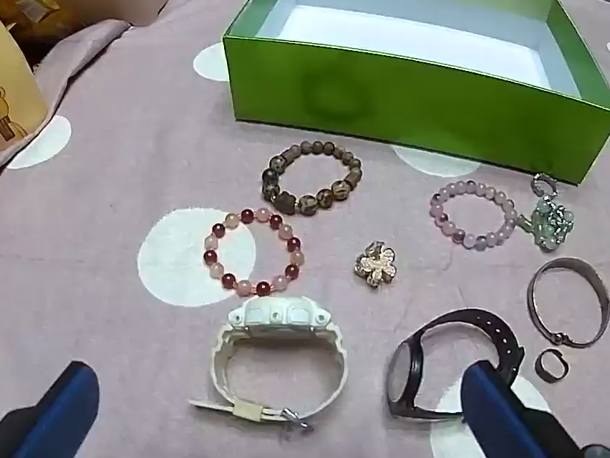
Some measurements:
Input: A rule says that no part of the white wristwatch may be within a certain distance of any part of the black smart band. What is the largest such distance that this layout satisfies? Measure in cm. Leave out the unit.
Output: 2.1
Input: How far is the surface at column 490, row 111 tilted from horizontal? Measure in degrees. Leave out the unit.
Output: 89
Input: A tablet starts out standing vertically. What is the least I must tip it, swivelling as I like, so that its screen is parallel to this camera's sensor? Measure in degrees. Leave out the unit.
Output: 55
